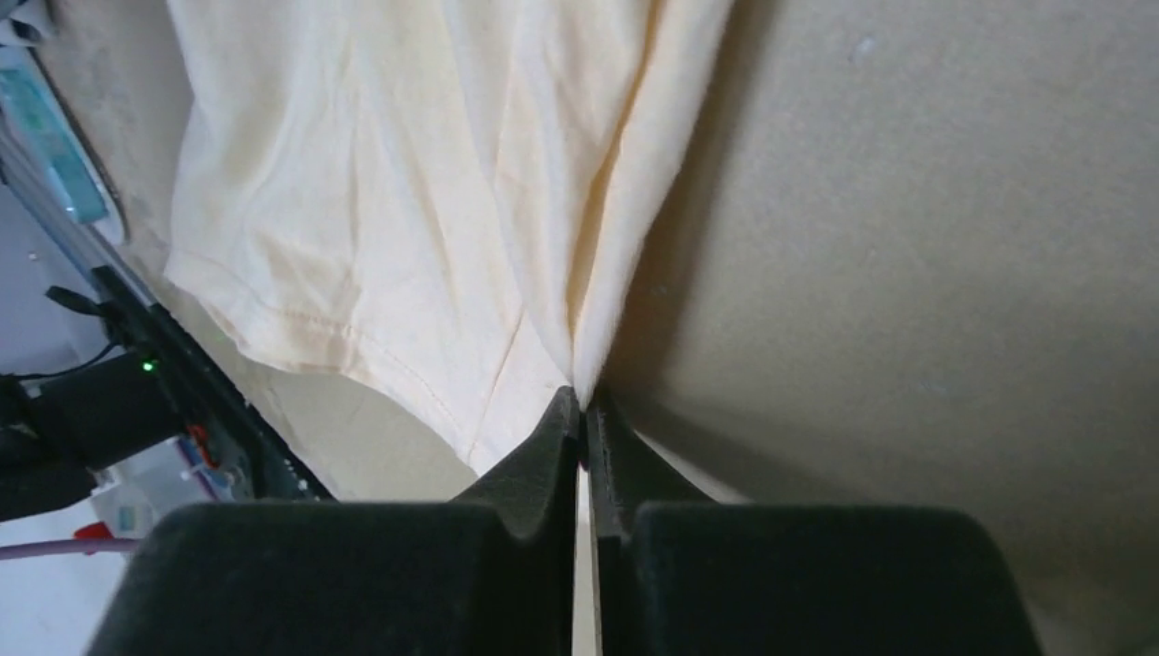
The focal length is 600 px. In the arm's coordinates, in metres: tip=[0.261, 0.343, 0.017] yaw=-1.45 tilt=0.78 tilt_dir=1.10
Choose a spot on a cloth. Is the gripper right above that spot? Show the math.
Cloth: at (432, 149)
Going straight down, the gripper lands at: (596, 390)
Offset right in the image ≈ -0.053 m
Offset up in the image ≈ 0.055 m
Image right, in the arm's axes = (cos(yaw), sin(yaw)) = (cos(-1.45), sin(-1.45)) = (0.121, -0.993)
Image up, in the arm's axes = (-sin(yaw), cos(yaw)) = (0.993, 0.121)
Move = offset right × image right + offset up × image up = -0.053 × (0.121, -0.993) + 0.055 × (0.993, 0.121) = (0.048, 0.059) m
Target = tip + move = (0.261, 0.343) + (0.048, 0.059) = (0.309, 0.402) m
Length of the move = √(0.048² + 0.059²) = 0.076 m
Lined up (within 0.02 m)? 0.076 ≥ 0.02, so no
